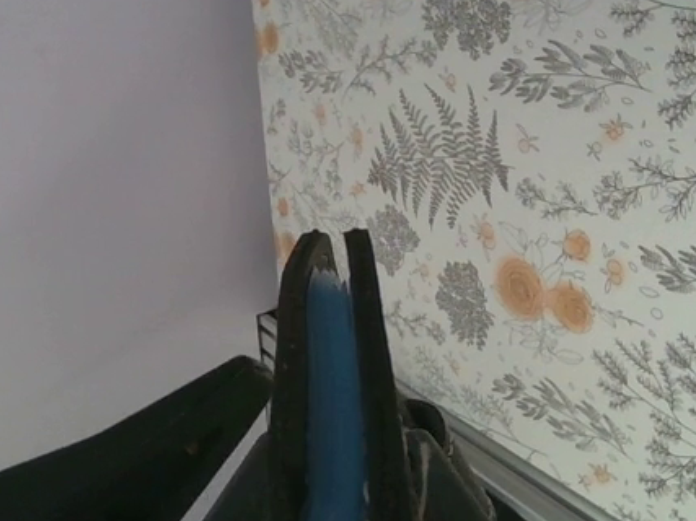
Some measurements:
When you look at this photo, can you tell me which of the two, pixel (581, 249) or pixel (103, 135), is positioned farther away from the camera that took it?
Pixel (103, 135).
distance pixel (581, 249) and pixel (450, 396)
18.4 centimeters.
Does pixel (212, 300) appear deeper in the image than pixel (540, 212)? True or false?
True.
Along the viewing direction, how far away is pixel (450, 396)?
53.1 centimeters.
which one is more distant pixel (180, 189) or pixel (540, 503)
Pixel (180, 189).
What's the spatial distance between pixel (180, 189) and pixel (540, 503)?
44.7 centimeters.
